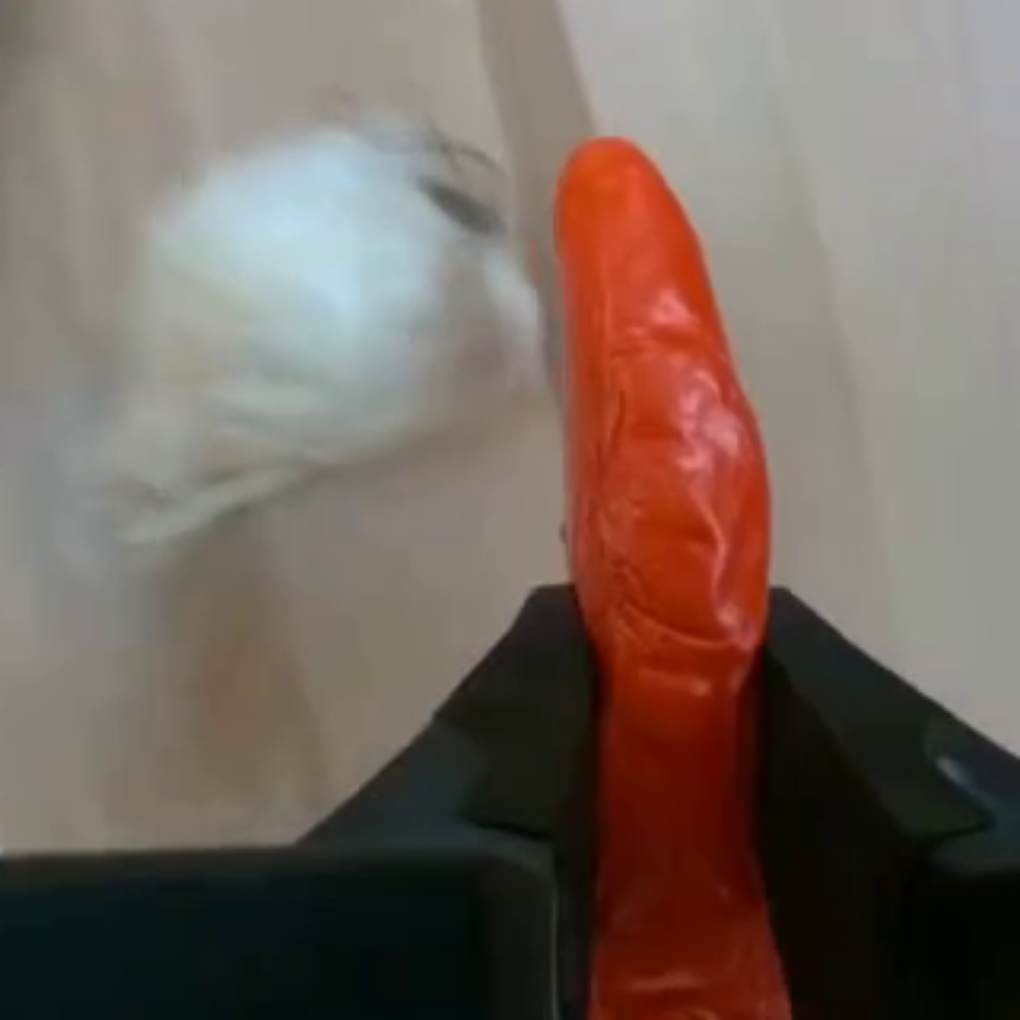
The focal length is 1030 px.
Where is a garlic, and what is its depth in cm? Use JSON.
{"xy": [309, 328], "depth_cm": 10.7}
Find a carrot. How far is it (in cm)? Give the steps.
Pixel: (662, 551)
Opposite edges: (576, 586), (767, 578)
Apparent size = sqrt((767 - 576)^2 + (586 - 578)^2) = 191 px
Physical size ≈ 1.6 cm
Depth = focal length * physical size / apparent size = 1030 * 1.6 / 191 = 8.6 cm
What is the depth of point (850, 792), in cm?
6.8
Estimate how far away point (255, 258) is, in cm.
11.0
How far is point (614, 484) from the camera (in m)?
0.089
